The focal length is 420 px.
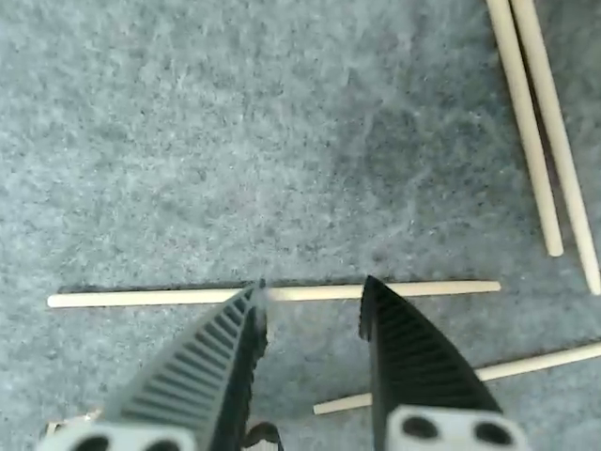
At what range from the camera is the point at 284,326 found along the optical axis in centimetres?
19.8

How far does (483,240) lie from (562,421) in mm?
130

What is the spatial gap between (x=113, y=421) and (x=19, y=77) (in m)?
0.13

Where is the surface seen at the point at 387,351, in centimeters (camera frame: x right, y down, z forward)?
(2.0, 2.8, 9.7)

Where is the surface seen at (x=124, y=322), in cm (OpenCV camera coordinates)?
(-8.0, 4.4, 19.4)

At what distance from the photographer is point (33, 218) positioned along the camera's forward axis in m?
0.17

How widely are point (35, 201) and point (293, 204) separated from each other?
102 millimetres

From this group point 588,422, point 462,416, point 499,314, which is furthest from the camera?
point 588,422

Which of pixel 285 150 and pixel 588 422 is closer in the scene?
pixel 285 150

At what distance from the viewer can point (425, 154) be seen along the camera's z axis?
0.531ft

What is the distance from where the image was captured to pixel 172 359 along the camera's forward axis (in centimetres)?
9.2

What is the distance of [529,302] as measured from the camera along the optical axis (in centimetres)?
19.4

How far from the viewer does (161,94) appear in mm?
151

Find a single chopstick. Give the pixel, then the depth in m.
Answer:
(423, 288), 0.188 m

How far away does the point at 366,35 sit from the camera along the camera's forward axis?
14.3cm

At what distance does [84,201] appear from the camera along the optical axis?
16.8 cm

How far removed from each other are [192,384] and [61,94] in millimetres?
119

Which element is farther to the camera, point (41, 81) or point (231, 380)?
point (41, 81)
